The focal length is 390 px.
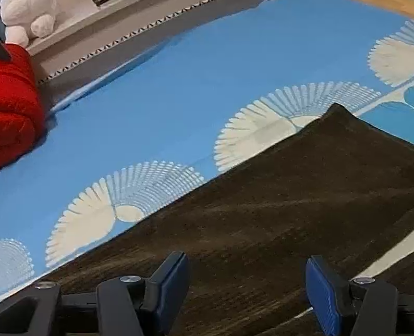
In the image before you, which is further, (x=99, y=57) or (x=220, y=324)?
(x=99, y=57)

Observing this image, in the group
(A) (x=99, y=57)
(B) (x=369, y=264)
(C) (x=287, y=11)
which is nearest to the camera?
(B) (x=369, y=264)

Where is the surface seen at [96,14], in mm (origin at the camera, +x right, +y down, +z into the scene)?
(-414, -559, 1321)

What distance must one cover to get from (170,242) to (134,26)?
1.10m

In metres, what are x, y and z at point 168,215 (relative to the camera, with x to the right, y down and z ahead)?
(-0.054, 0.065, 0.538)

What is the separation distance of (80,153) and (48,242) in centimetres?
25.0

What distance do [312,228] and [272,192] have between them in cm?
8.7

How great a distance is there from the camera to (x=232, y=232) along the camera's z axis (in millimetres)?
474

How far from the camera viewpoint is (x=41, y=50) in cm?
131.7

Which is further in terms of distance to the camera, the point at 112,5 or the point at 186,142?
the point at 112,5

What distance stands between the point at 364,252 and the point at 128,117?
0.62 meters

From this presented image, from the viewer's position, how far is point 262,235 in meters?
0.45

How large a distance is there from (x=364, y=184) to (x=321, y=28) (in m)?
0.54

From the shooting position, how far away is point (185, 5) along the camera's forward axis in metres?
1.39

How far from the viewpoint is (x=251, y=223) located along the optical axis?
472mm

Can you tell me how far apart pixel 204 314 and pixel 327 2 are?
0.87m

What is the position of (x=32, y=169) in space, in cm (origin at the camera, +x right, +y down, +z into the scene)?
(-41.0, 0.2, 85.4)

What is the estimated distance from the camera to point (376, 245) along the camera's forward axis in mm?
392

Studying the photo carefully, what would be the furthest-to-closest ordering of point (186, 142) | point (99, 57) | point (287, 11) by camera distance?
point (99, 57) > point (287, 11) > point (186, 142)

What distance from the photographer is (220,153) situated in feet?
2.07

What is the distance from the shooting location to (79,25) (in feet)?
4.34

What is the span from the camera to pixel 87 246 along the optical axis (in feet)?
1.89

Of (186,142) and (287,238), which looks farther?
(186,142)
